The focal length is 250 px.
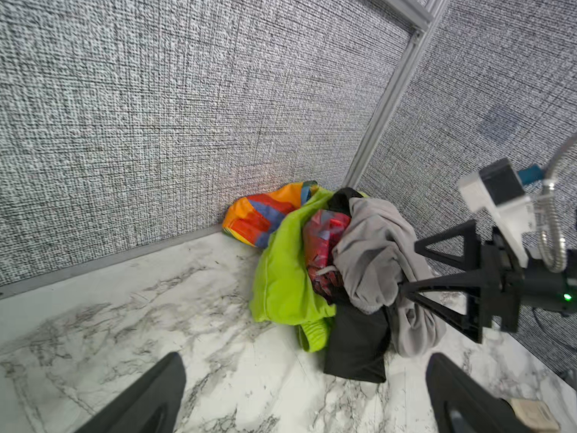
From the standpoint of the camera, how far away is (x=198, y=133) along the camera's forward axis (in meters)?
0.435

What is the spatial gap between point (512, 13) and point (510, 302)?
64.5 cm

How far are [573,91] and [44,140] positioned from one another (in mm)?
903

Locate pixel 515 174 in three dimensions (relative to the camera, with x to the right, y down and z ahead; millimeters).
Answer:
(200, -34, 212)

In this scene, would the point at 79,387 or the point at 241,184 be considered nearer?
the point at 79,387

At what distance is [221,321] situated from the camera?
399mm

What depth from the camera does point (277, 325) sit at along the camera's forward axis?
0.421m

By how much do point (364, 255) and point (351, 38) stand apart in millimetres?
419

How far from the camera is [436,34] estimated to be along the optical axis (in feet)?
2.045

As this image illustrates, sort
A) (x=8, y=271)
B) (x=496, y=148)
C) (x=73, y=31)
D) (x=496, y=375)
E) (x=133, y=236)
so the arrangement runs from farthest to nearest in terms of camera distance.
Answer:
(x=496, y=148), (x=496, y=375), (x=133, y=236), (x=8, y=271), (x=73, y=31)

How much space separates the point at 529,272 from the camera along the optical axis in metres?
0.224

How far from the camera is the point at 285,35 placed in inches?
16.81

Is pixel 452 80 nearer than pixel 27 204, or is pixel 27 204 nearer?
pixel 27 204

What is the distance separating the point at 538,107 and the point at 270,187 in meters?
0.617

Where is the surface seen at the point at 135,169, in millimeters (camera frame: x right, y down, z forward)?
(-232, -66, 404)

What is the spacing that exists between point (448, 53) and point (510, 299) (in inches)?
24.96

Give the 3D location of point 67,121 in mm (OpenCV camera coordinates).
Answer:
(-264, -106, 321)

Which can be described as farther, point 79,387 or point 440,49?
point 440,49

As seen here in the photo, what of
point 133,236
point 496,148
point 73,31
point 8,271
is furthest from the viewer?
point 496,148

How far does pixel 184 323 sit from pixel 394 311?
1.060ft

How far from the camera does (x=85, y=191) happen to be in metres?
0.375

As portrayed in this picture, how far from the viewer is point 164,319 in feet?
1.238

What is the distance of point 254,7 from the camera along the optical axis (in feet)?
1.220
